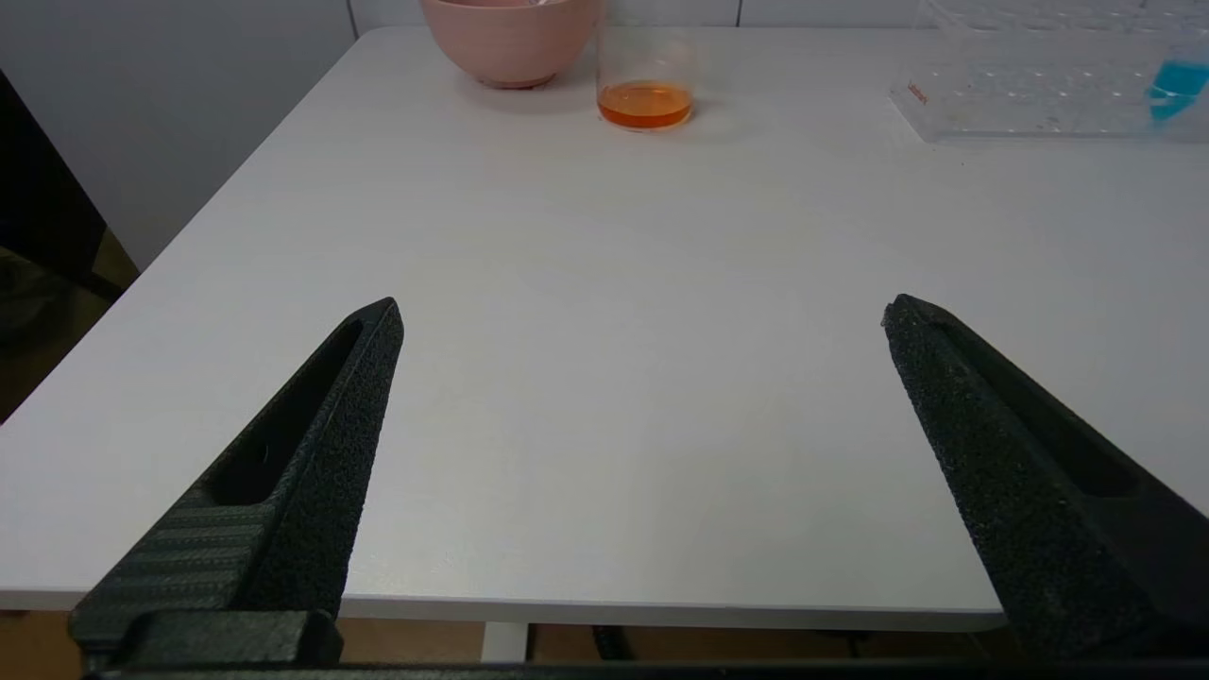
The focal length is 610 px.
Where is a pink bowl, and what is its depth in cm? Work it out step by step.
Location: (514, 41)
Edges: (437, 44), (586, 44)
Apparent size = 586 - 437 = 149 px
Real size ≈ 11.8 cm
Distance = focal length · real size / apparent size = 610 · 11.8 / 149 = 48.3 cm
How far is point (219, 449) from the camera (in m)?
0.256
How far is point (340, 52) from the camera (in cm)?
66.4
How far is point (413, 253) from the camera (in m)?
0.351
